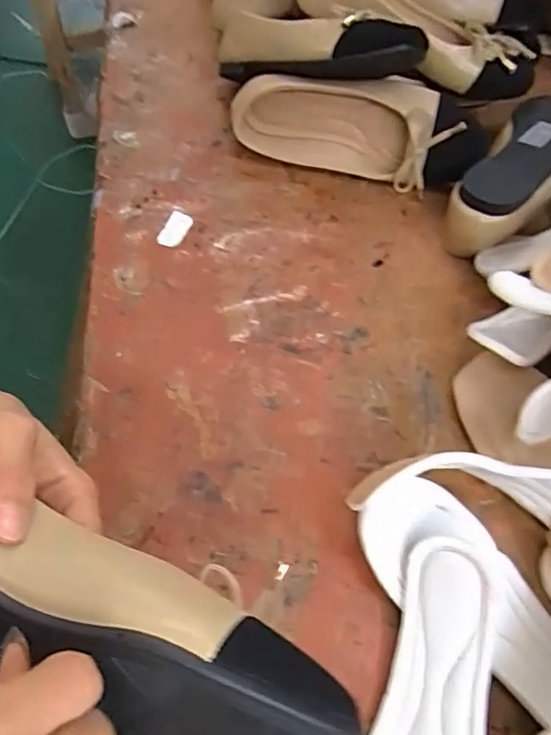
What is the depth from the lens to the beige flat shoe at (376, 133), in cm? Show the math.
Edges: (235, 94), (482, 156)
Physical size across the view ~ 23.0 cm
Size in pixels = sqrt((482 - 235)**2 + (156 - 94)**2) = 255 px
Focal length ~ 570 px
Depth = focal length * physical size / size in pixels = 570 * 23.0 / 255 = 51.4 cm
